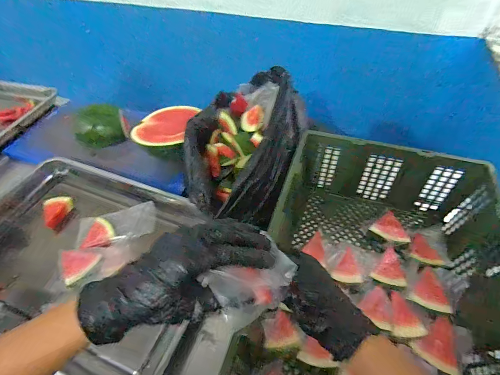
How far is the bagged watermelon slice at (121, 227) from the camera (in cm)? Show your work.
Opposite edges: (77, 237), (156, 215)
True span ≈ 19.6 cm
Span in the image = √((156 − 77)² + (237 − 215)²) = 82 px
Focal length ≈ 280 px
Depth = focal length × true span / span in the image = 280 × 19.6 / 82 = 66.9 cm
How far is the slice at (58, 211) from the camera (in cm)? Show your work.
Opposite edges: (55, 196), (55, 229)
True span ≈ 8.4 cm
Span in the image = 229 − 196 = 33 px
Depth = focal length × true span / span in the image = 280 × 8.4 / 33 = 71.3 cm
